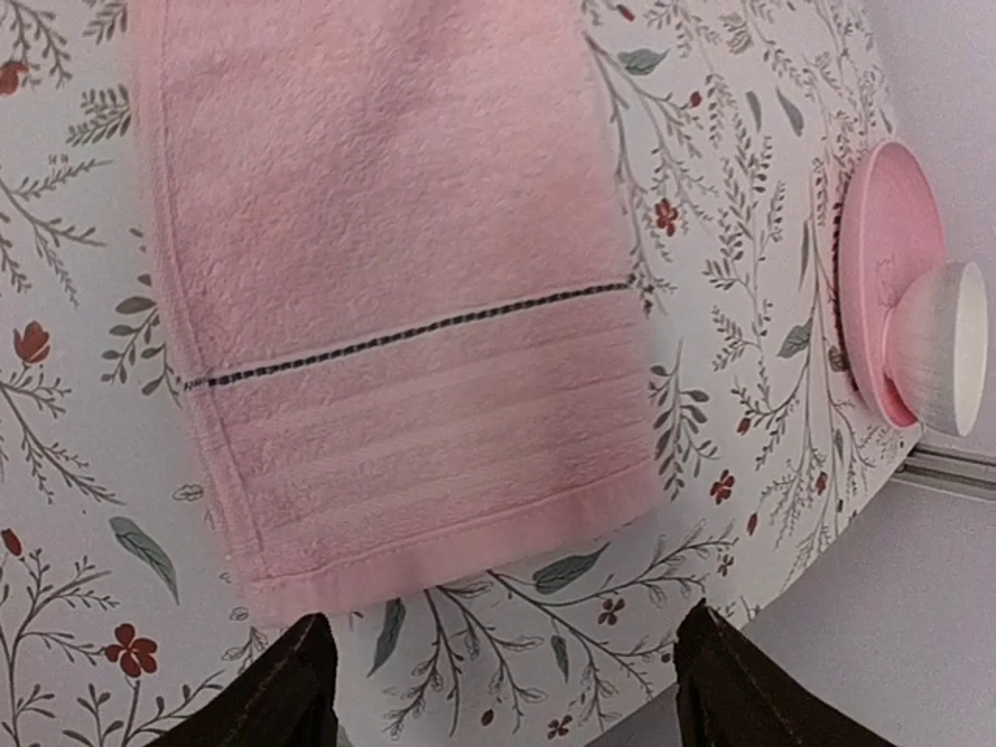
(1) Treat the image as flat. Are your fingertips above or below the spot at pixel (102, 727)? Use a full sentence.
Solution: In the image, the fingertips are above the spot at pixel (102, 727).
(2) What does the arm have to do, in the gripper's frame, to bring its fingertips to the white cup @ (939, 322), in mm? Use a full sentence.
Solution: The end effector reaches the white cup @ (939, 322) with its fingertips after moving 260 mm to the right, 11 mm up and 165 mm forward.
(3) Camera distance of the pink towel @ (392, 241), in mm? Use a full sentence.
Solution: The camera sees the pink towel @ (392, 241) at a depth of 153 mm.
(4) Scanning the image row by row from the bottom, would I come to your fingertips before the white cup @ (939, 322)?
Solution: Yes.
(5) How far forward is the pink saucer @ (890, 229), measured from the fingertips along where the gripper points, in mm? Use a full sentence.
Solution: The forward distance from the fingertips along the gripper's axis to the pink saucer @ (890, 229) is 251 mm.
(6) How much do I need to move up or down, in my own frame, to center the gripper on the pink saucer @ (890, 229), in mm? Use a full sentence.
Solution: Viewed through the wrist-mounted camera, the pink saucer @ (890, 229) is displaced vertically from the gripper's boresight by 51 mm up.
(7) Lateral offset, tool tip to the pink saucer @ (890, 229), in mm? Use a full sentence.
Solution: To be in line with the pink saucer @ (890, 229), the fingertips should slide 280 mm to the right.
